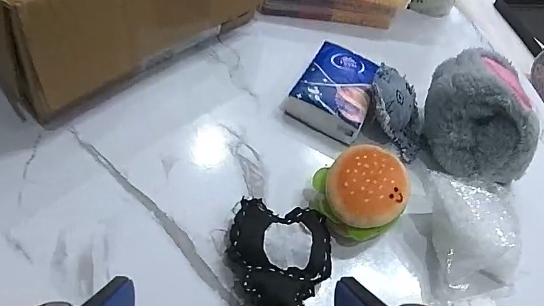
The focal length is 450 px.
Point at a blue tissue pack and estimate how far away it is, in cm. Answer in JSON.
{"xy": [333, 91], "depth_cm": 29.9}
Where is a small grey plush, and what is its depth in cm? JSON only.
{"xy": [396, 104], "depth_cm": 29.6}
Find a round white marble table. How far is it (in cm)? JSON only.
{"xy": [11, 198], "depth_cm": 24.7}
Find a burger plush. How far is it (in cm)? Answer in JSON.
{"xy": [366, 192], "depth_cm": 24.5}
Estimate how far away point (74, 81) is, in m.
0.256
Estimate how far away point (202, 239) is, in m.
0.251
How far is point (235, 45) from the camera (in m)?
0.348
